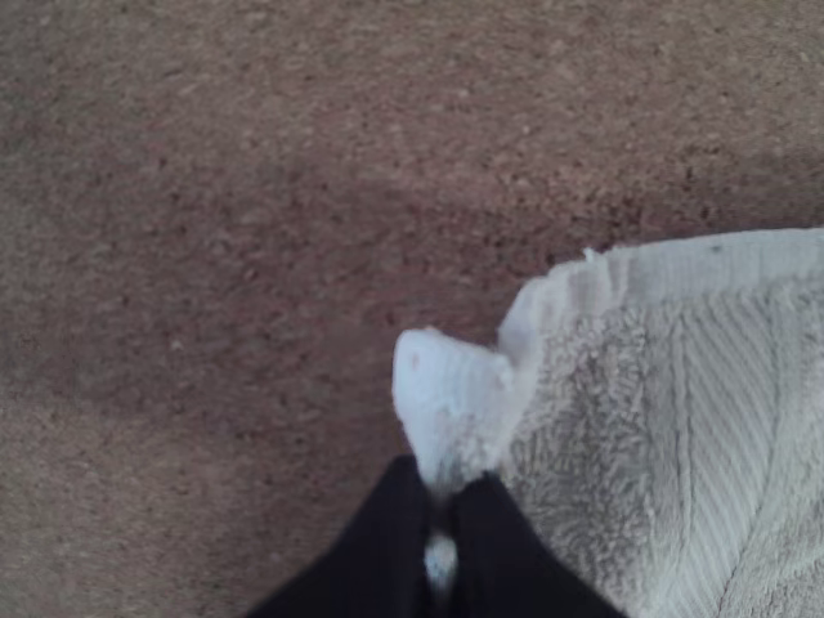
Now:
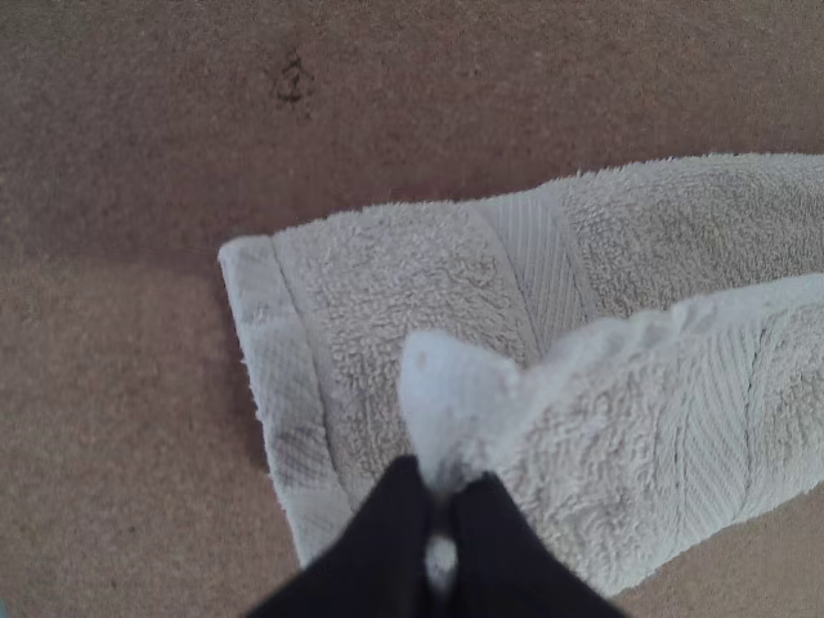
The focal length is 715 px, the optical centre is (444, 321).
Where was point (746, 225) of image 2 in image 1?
out of view
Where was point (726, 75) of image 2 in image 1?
out of view
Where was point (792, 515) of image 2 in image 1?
out of view
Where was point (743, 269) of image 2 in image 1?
out of view
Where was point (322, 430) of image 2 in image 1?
out of view
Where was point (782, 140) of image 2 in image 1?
out of view
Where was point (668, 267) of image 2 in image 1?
out of view
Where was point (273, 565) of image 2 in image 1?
out of view
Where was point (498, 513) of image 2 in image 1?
on the gripper
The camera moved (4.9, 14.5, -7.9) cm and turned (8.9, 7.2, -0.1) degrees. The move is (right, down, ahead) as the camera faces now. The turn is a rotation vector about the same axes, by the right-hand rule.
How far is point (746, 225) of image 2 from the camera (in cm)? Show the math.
Same point in image 1: out of view, so can't triangulate
Depth ~ 20.3 cm
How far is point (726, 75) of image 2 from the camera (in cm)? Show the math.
Same point in image 1: out of view, so can't triangulate
Depth ~ 22.2 cm
